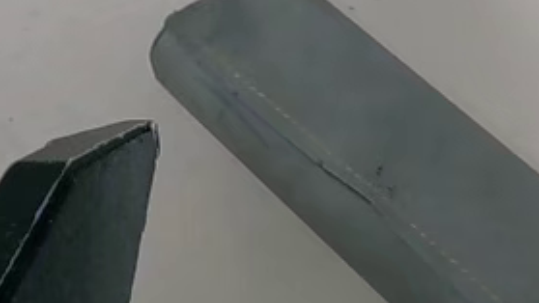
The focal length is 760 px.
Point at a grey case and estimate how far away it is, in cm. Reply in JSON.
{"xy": [520, 288], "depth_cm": 19.8}
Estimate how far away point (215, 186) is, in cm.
22.9
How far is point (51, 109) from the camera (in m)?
0.238
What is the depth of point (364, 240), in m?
0.209
